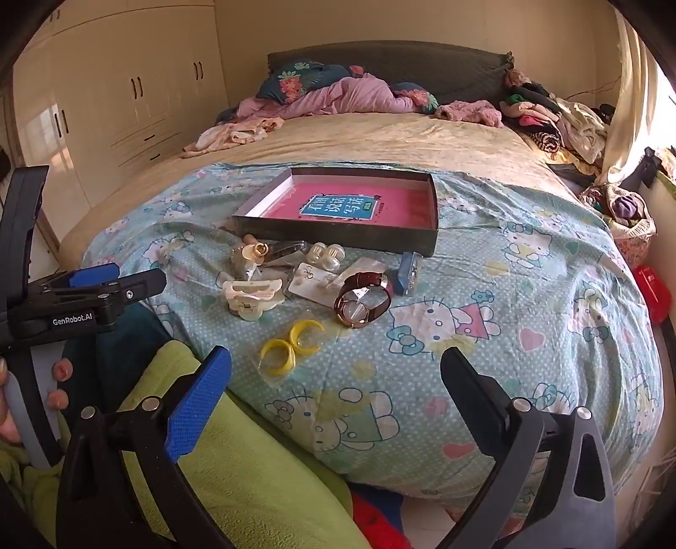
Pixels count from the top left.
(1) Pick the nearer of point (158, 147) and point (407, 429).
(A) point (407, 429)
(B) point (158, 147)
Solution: (A) point (407, 429)
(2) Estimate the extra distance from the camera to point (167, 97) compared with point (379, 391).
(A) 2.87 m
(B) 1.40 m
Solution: (B) 1.40 m
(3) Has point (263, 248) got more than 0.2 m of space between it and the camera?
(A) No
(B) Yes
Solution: (B) Yes
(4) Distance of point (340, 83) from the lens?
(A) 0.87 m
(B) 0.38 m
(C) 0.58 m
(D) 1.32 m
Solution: (D) 1.32 m
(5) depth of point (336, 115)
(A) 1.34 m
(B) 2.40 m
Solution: (A) 1.34 m
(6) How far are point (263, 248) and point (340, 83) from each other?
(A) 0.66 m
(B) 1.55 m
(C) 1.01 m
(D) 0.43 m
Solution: (B) 1.55 m
